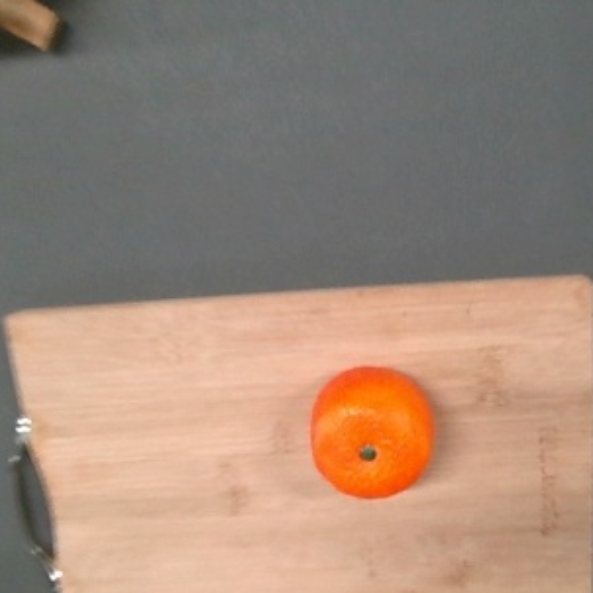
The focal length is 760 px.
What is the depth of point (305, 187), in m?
0.418
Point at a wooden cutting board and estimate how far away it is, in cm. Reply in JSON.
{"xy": [207, 544], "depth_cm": 46.3}
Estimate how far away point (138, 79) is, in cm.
40.5
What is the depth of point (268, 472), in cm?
45.0
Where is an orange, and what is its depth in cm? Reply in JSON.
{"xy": [374, 431], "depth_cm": 38.9}
